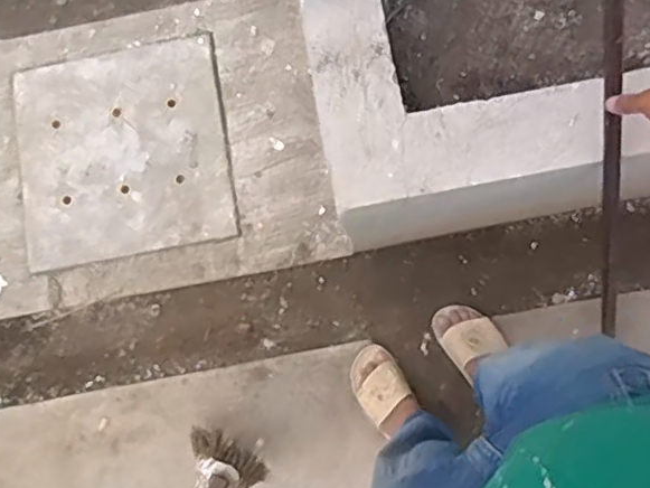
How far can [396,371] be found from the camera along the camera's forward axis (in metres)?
1.440

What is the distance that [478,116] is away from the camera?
910mm

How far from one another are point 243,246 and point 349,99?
0.650m

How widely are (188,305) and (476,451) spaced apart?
3.292 feet

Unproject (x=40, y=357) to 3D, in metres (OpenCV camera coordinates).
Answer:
(-0.639, 0.251, 1.545)

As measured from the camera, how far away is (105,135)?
1542 millimetres

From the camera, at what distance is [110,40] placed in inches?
61.72

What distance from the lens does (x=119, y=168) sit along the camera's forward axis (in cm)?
153.3

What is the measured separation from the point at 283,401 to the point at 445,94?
0.792 m

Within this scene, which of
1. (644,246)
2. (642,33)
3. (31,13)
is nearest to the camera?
(642,33)

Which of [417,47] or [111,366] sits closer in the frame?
[417,47]

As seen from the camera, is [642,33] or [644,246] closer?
[642,33]

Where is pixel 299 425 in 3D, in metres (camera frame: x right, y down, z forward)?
(-0.056, 0.390, 1.503)

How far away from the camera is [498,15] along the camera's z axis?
103.5 centimetres

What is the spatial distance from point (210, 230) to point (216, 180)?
11.2 centimetres

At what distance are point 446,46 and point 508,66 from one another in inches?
3.97

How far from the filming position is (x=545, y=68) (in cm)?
101.8

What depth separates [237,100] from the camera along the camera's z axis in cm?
153.2

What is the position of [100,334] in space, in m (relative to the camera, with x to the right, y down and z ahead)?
(-0.506, 0.198, 1.538)

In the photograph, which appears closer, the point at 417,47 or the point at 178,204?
the point at 417,47

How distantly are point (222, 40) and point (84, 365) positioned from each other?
0.806 meters

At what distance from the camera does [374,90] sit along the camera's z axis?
93.0 centimetres

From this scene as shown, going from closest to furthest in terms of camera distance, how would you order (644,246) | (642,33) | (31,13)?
(642,33)
(644,246)
(31,13)
